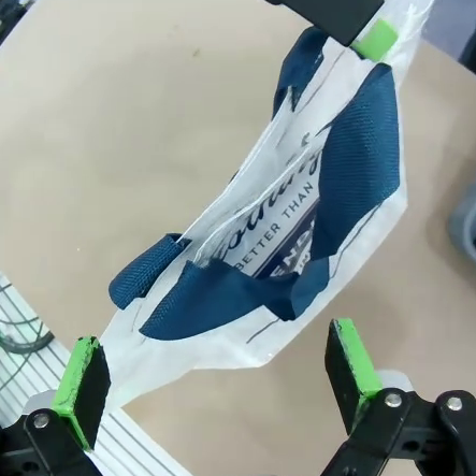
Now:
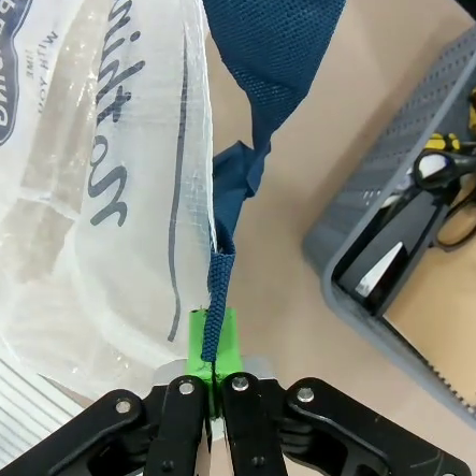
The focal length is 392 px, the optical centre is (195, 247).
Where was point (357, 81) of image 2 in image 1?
[422, 181]
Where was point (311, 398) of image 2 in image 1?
on the gripper
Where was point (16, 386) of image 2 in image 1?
[106, 444]
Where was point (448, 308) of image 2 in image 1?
out of view
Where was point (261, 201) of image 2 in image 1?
[342, 288]
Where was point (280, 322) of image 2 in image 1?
hidden
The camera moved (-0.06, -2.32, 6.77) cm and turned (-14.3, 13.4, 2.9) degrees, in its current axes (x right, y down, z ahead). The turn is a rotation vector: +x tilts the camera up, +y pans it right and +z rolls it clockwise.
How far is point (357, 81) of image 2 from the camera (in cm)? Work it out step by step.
In image 1: (422, 181)
Lens distortion: too large to triangulate
Depth ≈ 32.6 cm
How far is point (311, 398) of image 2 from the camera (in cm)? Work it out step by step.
In image 1: it moves with the camera, so can't triangulate
Depth ≈ 9.3 cm
